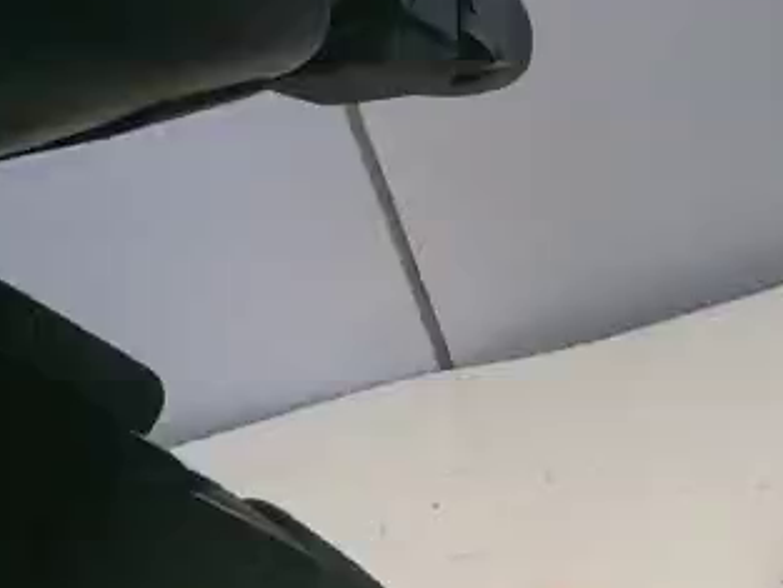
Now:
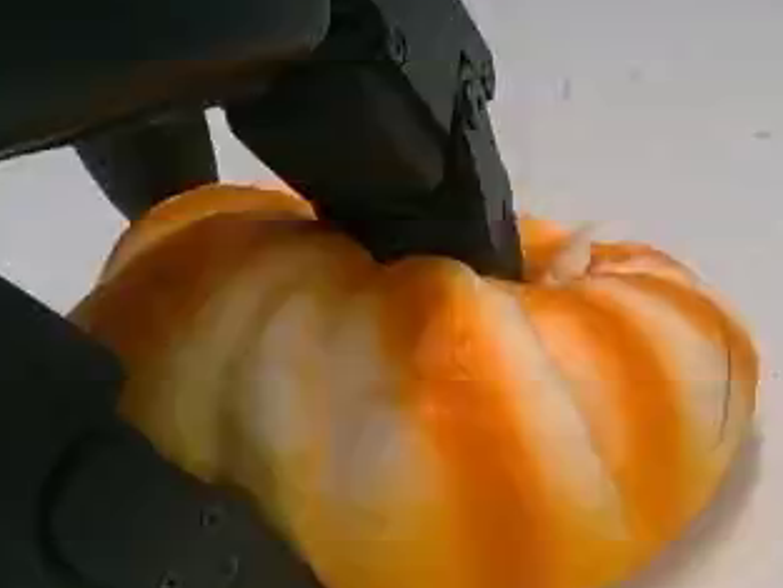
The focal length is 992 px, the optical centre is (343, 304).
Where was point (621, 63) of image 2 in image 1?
[570, 452]
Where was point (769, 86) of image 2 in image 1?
[671, 456]
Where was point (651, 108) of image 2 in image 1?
[602, 484]
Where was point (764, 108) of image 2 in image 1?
[673, 473]
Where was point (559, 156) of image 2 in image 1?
[554, 529]
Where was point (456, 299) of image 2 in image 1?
out of view
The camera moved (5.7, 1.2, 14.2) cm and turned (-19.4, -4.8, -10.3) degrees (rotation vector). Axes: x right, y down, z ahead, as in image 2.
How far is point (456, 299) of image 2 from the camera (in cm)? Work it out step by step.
In image 1: out of view, so can't triangulate
Estimated depth ≈ 13.4 cm
